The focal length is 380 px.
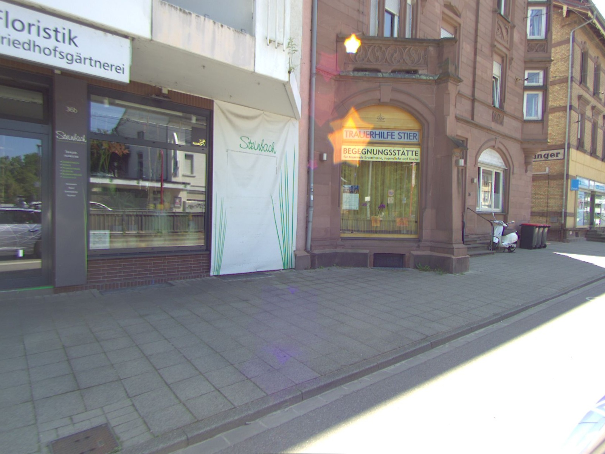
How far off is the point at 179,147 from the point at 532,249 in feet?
47.6

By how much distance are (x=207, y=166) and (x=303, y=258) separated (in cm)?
289

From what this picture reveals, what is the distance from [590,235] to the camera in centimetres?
2374

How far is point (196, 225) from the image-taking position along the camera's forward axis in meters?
7.16

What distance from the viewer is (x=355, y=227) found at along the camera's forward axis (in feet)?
33.1

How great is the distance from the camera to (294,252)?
8500 millimetres

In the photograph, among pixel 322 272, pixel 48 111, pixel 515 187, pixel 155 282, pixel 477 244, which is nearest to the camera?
pixel 48 111

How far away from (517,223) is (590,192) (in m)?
13.8

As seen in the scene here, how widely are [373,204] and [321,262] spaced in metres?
2.34

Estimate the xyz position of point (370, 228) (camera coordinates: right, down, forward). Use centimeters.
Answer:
(182, 5, 1009)

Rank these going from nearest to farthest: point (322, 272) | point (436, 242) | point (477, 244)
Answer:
point (322, 272) < point (436, 242) < point (477, 244)

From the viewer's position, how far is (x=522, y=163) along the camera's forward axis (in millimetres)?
16497

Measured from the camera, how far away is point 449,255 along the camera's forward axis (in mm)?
8965

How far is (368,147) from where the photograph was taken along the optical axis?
31.2 feet

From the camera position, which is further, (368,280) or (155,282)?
(368,280)

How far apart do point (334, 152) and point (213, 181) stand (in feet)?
10.9

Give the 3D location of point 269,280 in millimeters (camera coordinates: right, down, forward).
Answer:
(-613, 964, 7029)

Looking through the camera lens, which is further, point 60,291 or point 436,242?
point 436,242

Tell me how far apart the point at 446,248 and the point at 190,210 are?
5.98m

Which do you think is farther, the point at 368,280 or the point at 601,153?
the point at 601,153

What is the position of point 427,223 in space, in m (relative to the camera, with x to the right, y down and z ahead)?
(3.13, -0.09, 9.45)

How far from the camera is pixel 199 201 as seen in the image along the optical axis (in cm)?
769

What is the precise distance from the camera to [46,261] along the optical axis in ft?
18.1
